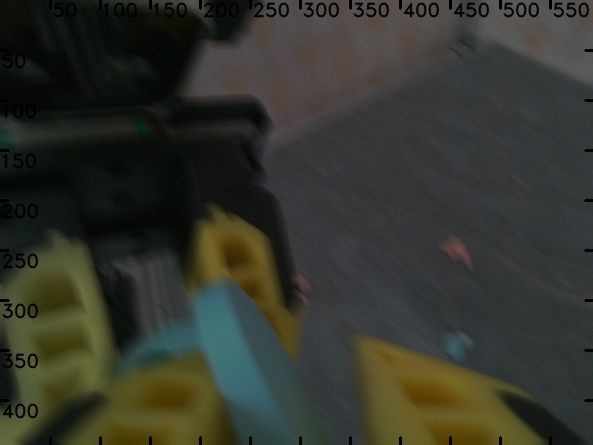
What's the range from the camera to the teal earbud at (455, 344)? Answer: About 13.9 inches.
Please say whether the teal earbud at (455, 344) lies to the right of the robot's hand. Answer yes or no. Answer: Yes.
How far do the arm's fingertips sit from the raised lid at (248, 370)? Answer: Looks like 1.2 inches.
